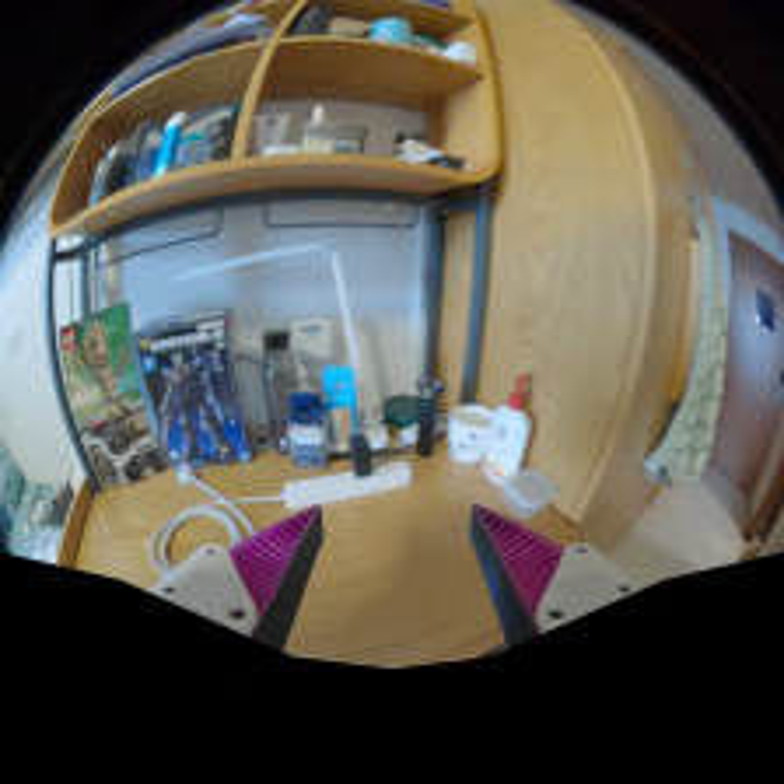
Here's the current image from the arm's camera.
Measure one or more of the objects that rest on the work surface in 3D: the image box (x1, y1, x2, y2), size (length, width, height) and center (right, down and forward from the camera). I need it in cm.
1. white power strip: [284, 462, 413, 508], [22.2, 3.5, 2.7], [-7.2, 16.5, 51.0] cm

